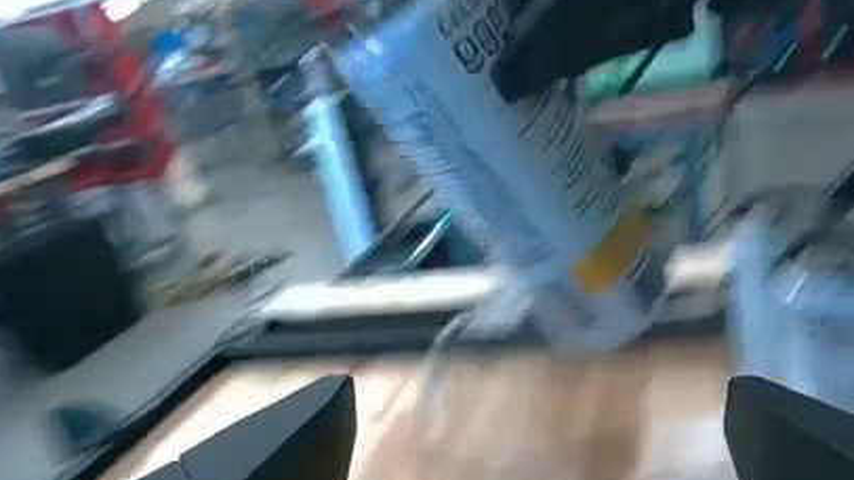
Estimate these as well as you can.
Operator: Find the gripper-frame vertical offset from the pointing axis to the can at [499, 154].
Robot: Up 0.019 m.
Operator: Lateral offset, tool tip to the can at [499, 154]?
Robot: Left 0.007 m.
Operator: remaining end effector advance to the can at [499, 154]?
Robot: 0.141 m.
